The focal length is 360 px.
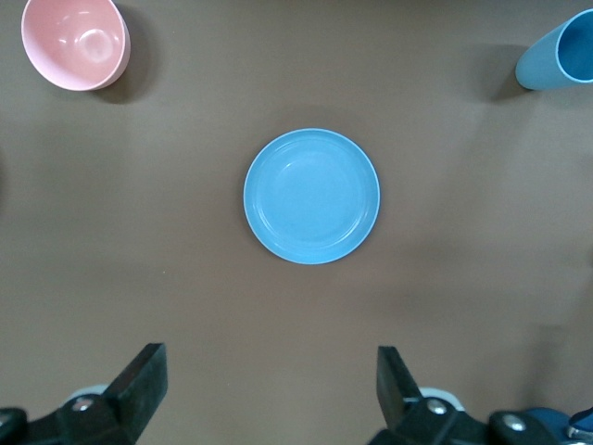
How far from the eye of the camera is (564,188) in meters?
0.53

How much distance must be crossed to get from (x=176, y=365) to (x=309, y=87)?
0.49 metres

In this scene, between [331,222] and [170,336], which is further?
[170,336]

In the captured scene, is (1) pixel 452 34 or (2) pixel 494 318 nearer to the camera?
(1) pixel 452 34

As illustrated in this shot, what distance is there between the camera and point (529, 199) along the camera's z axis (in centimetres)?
53.6

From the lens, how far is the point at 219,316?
58.2cm

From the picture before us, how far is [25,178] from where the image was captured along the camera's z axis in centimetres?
55.2

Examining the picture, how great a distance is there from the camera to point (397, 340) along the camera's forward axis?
58.0 cm

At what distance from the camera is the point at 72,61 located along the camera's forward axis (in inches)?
19.92

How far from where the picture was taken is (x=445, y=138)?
52.4 centimetres

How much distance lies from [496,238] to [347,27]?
0.38 m

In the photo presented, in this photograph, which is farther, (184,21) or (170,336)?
(170,336)

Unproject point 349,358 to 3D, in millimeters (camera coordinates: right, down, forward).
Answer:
(84, 221, 588)

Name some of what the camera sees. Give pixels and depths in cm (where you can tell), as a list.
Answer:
- blue plate (311, 196): 54.0 cm
- blue cup (557, 54)
- pink bowl (76, 43): 50.5 cm

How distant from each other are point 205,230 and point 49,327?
1.048 feet

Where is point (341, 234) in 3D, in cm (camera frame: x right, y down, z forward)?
(6.5, 1.5, 54.8)

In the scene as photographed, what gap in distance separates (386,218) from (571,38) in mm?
324

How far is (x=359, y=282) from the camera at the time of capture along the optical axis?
0.56 meters
